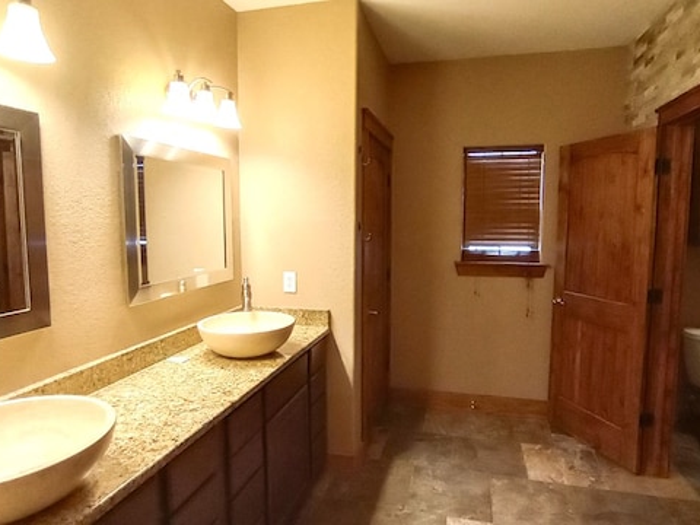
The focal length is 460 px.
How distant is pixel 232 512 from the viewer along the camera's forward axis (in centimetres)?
163

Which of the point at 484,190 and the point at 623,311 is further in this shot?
the point at 484,190

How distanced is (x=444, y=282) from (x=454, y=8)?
1.87 metres

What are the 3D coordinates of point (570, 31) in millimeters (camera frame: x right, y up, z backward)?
(1390, 1454, -2907)

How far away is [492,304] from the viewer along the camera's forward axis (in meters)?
3.51

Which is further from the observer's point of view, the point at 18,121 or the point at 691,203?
the point at 691,203

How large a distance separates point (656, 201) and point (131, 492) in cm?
278

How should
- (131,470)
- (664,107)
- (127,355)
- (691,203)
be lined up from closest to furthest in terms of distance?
(131,470), (127,355), (664,107), (691,203)

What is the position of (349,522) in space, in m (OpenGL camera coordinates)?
(0.00, -1.27, -2.27)

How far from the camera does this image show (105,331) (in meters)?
1.75

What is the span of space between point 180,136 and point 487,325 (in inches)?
99.8

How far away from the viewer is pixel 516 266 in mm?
3387

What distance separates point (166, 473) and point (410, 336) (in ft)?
8.53

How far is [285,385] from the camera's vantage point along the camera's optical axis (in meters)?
2.07

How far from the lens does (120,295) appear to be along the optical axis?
5.95 feet

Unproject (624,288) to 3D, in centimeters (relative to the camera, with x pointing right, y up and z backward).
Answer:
(161, -15, -270)

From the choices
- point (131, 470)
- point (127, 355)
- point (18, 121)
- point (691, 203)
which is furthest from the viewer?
point (691, 203)

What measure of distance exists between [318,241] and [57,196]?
134 cm

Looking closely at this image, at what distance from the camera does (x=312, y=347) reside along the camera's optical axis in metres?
2.40

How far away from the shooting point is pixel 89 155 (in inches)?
65.7

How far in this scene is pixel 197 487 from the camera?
1.42 meters

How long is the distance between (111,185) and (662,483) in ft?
10.5

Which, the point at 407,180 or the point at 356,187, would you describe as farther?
the point at 407,180
